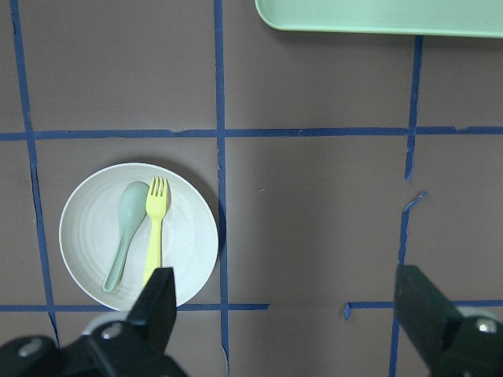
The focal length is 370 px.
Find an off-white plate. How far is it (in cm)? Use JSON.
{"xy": [88, 223], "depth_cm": 47.6}
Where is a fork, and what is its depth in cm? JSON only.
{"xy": [158, 202], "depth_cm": 46.1}
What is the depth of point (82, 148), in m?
0.466
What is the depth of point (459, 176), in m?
0.474
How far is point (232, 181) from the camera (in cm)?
47.5
